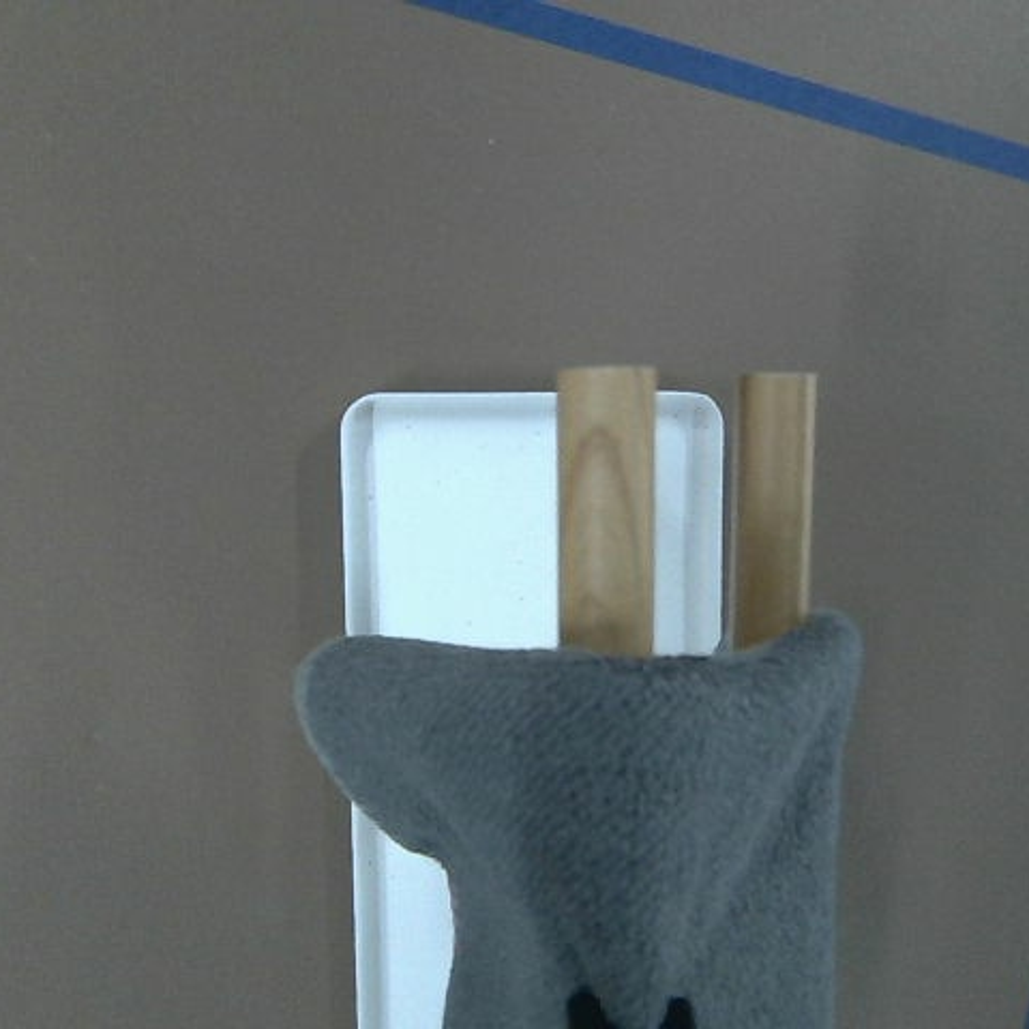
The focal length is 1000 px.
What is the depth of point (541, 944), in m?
0.14
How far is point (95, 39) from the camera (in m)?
0.26
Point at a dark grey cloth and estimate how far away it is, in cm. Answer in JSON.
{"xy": [627, 815], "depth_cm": 13.4}
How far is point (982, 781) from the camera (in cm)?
35.5
